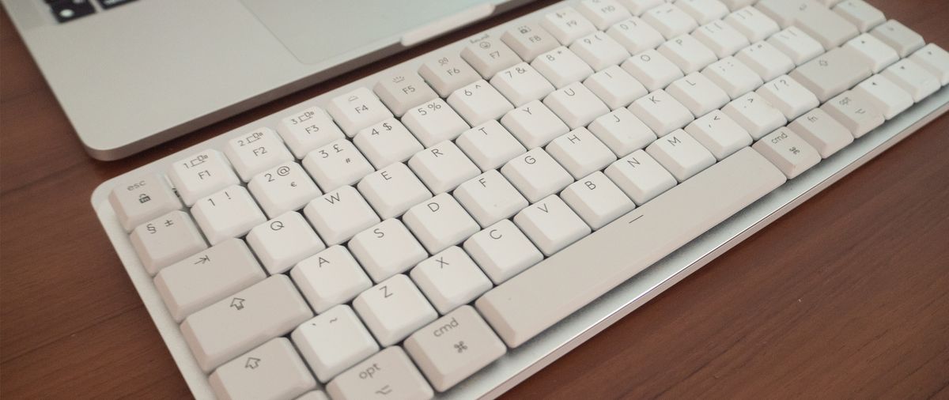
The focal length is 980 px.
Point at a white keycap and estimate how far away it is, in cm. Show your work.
Location: (243, 320)
Edge pixels: (188, 346), (299, 295)
Size in pixels = sqrt((299 - 188)^2 + (346 - 295)^2) = 122 px
True size: about 3.2 cm
Depth = focal length * true size / size in pixels = 980 * 3.2 / 122 = 25.7 cm
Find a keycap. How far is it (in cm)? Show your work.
Location: (626, 254)
Edge pixels: (493, 325), (769, 163)
Size in pixels = sqrt((769 - 493)^2 + (325 - 163)^2) = 320 px
True size: about 9.1 cm
Depth = focal length * true size / size in pixels = 980 * 9.1 / 320 = 27.9 cm
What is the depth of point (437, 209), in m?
0.281
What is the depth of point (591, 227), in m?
0.285
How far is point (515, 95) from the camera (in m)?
0.320
